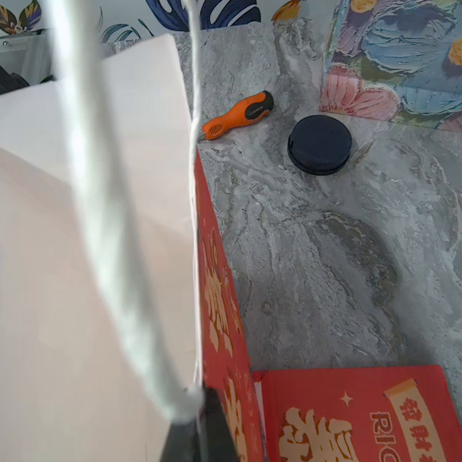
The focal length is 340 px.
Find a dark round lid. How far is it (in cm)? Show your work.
Position in the image: (318, 147)
Endpoints: (291, 131), (347, 159)
Apparent span = sqrt((347 - 291)^2 + (159 - 131)^2) = 63 px
Actual span: about 7.9 cm
Depth = focal length * actual span / apparent span = 340 * 7.9 / 63 = 42.6 cm
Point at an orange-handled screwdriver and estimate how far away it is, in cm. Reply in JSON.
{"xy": [254, 107], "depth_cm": 47.7}
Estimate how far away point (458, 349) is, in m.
0.344
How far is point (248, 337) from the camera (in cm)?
36.0
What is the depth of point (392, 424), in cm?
31.2
